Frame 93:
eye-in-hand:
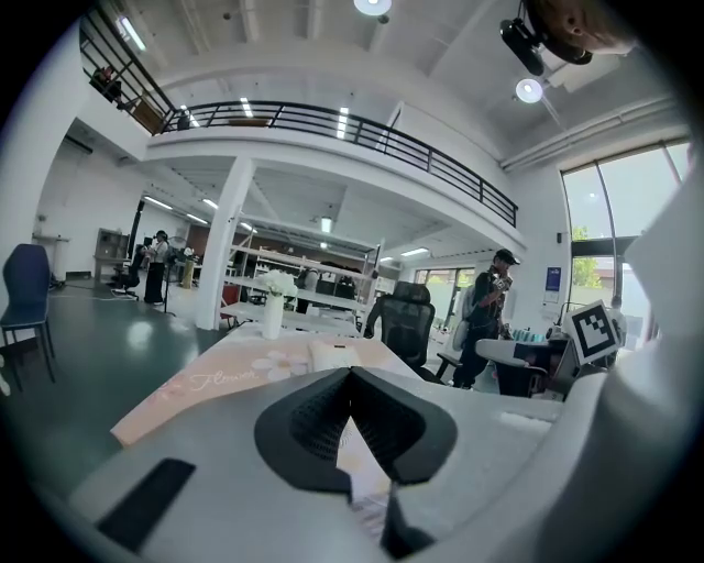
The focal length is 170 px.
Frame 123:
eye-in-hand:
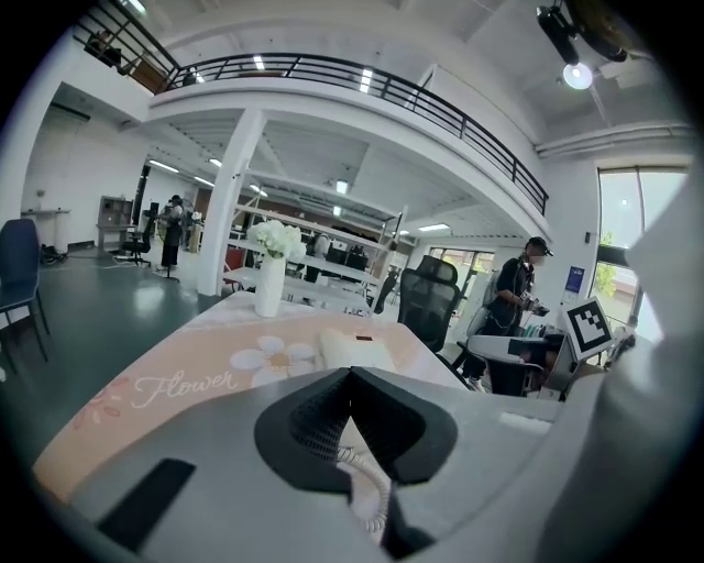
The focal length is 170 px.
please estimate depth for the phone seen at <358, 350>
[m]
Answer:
around 0.31 m
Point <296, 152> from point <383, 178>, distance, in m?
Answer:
around 1.76 m
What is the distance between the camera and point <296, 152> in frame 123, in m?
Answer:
around 2.65 m
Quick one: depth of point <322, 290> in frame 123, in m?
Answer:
around 2.25 m
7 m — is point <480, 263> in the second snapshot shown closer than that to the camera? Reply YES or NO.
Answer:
YES
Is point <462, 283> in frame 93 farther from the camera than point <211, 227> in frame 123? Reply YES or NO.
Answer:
YES
